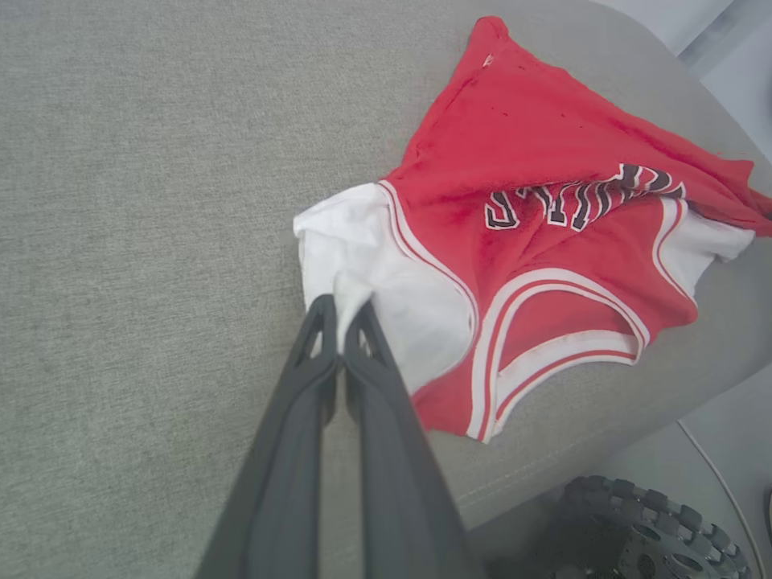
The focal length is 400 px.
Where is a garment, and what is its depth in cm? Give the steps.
Pixel: (527, 248)
Edges: (423, 120), (641, 350)
Apparent size = sqrt((641 - 423)^2 + (350 - 120)^2) = 317 px
Actual size ≈ 22.5 cm
Depth = focal length * actual size / apparent size = 400 * 22.5 / 317 = 28.4 cm
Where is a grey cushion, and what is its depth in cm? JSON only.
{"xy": [94, 143], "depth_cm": 21.9}
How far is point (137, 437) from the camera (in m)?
0.17
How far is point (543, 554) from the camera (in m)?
0.44
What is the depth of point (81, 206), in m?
0.20
